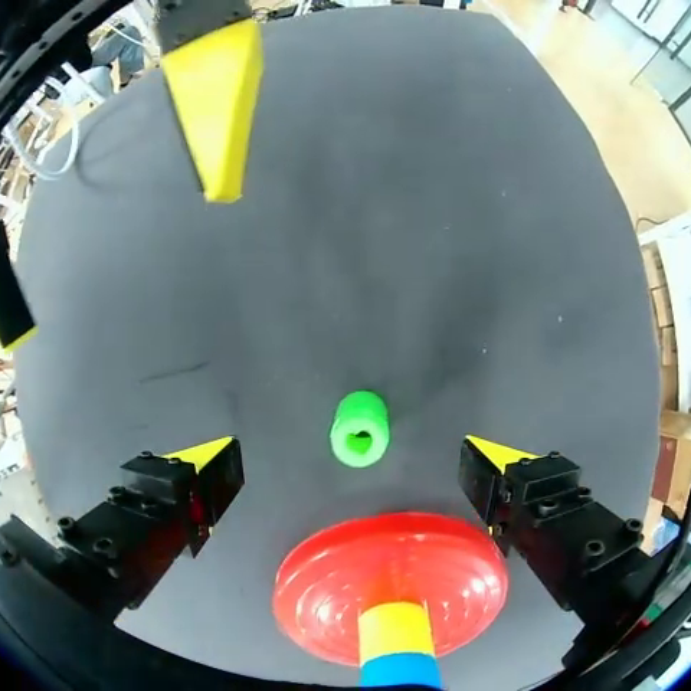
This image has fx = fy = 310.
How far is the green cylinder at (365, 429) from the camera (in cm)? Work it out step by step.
Actual span ≈ 2.3 cm
Opposite edges: (330, 429), (389, 429)
Span in pixels = 389 - 330 = 59 px
Distance from the camera = focal length * actual span / span in pixels = 310 * 2.3 / 59 = 12.1 cm
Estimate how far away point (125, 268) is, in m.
0.17
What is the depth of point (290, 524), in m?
0.16
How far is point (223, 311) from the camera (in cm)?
16.9
